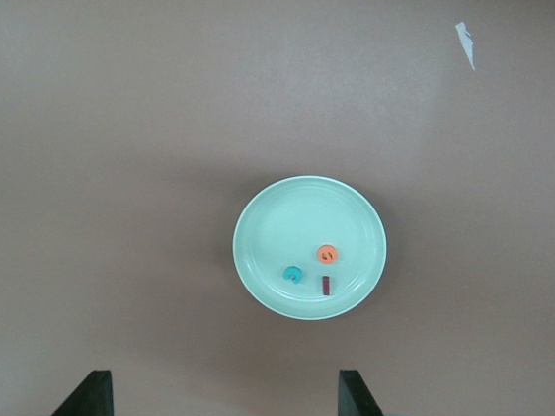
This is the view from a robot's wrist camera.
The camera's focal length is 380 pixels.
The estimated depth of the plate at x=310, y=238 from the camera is 0.510m.
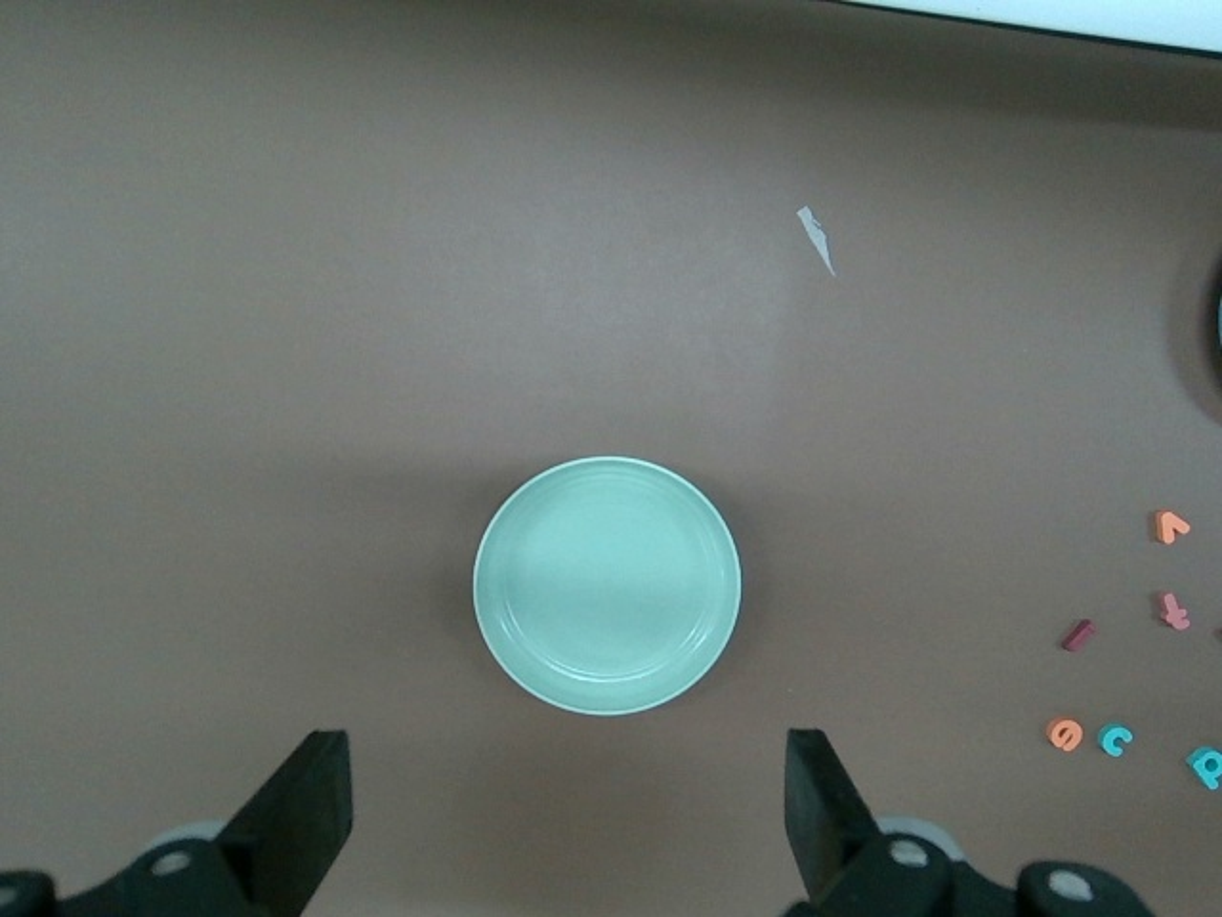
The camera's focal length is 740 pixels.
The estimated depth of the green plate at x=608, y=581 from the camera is 0.563m.
